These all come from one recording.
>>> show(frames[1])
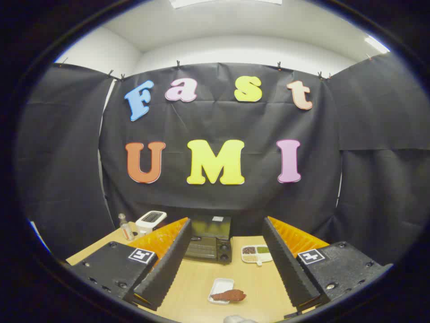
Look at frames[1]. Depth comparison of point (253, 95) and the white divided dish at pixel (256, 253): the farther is point (253, 95).
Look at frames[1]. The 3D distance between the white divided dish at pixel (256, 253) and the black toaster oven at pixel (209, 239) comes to 0.278 m.
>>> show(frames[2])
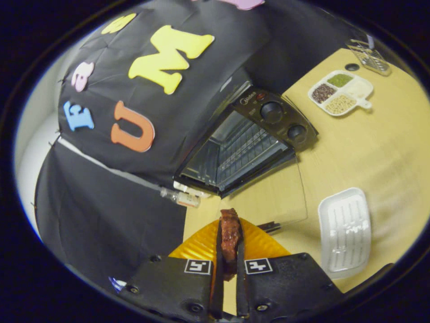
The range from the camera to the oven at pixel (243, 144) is 0.430 m.
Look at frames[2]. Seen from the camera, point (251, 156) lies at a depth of 0.371 m.
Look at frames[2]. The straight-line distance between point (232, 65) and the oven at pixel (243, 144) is 0.354 m.
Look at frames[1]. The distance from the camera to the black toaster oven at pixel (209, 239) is 0.472 m.
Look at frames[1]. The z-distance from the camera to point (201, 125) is 0.884 m.
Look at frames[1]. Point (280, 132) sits 0.814 m from the camera.
